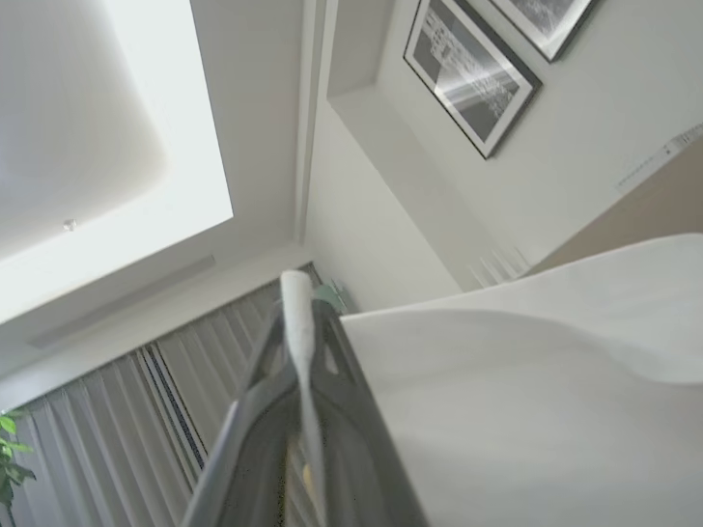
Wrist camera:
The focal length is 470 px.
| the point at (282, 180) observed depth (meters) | 3.30 |
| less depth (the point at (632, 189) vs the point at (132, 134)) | point at (632, 189) |
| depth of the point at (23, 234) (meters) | 2.54 |
